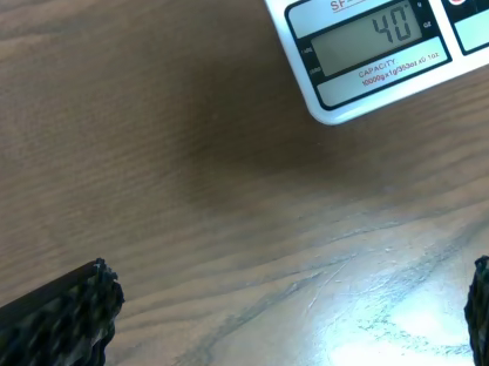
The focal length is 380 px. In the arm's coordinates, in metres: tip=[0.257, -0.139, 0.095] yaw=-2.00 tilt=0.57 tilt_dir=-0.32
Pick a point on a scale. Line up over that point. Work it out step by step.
Scale: at (387, 39)
Going straight down, the gripper lands at: (307, 241)
Gap right in the image ≈ 0.039 m
Gap up in the image ≈ 0.099 m
Image right, in the arm's axes = (cos(yaw), sin(yaw)) = (cos(-2.00), sin(-2.00)) = (-0.416, -0.909)
Image up, in the arm's axes = (-sin(yaw), cos(yaw)) = (0.909, -0.416)
Move = gap right × image right + gap up × image up = 0.039 × (-0.416, -0.909) + 0.099 × (0.909, -0.416) = (0.074, -0.077) m
Goal = tip + move = (0.257, -0.139) + (0.074, -0.077) = (0.331, -0.216) m
Length of the move = √(0.074² + (-0.077)²) = 0.107 m
Lined up to begin with (within 0.02 m)? 0.107 ≥ 0.02, so no
